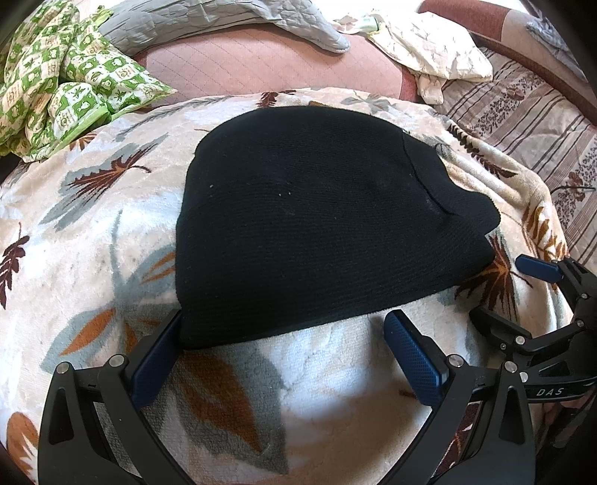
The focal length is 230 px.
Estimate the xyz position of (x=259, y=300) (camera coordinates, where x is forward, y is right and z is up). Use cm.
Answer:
(8.6, -1.1, -2.2)

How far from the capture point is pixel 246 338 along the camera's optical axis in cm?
8.9

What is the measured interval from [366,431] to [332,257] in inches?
3.27

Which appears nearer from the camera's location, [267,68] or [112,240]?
[112,240]

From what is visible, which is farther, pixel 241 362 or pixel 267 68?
pixel 267 68

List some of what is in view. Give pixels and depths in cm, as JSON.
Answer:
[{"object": "leaf-print blanket", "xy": [93, 231], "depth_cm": 12.4}]

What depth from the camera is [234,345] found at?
0.322 feet

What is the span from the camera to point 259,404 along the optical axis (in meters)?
0.081

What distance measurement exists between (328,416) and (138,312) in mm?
106

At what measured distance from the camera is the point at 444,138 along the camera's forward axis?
31.2 cm

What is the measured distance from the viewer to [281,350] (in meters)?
0.098

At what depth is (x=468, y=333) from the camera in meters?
0.103

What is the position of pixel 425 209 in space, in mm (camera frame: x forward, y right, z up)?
(117, 82, 20)

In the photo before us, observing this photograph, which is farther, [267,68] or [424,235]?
[267,68]

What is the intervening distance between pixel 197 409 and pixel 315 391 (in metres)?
0.053

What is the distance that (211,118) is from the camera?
0.269 meters

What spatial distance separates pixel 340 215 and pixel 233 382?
9.1 cm

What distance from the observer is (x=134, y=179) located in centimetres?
16.7
